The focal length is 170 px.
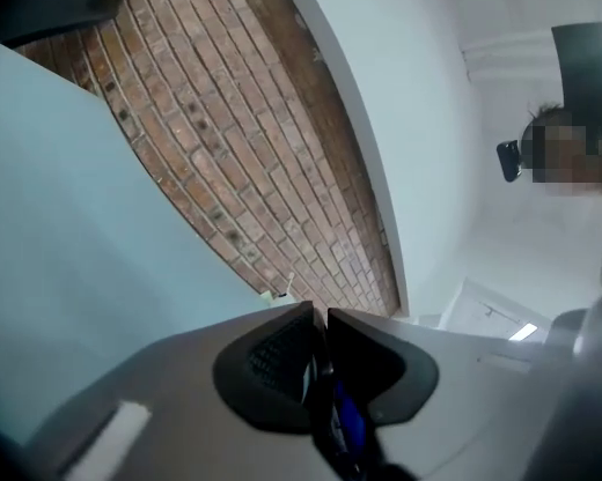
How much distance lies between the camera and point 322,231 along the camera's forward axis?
0.75 m

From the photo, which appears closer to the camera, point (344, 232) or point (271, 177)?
point (271, 177)

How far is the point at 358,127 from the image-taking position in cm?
54.9

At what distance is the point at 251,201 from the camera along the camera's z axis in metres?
0.57

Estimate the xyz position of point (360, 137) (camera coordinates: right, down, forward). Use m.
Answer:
(0.224, -0.394, 0.572)

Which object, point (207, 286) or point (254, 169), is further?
point (254, 169)

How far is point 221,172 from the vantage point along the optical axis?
49.6 centimetres

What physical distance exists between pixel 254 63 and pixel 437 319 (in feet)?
6.99

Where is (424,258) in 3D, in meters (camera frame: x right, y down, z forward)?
(0.844, 0.142, 1.043)

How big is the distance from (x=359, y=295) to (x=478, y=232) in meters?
1.84

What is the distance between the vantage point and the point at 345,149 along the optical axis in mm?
643

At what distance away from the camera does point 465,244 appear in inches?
59.99

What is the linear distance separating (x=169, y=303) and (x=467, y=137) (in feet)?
5.96

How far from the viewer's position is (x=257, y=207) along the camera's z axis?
1.932ft

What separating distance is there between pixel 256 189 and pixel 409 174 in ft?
2.16

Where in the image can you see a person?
(580, 147)

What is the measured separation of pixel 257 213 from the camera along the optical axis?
0.60 metres

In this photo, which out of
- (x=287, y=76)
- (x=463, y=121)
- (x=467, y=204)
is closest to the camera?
(x=287, y=76)

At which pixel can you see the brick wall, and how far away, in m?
[250, 125], 0.472 m
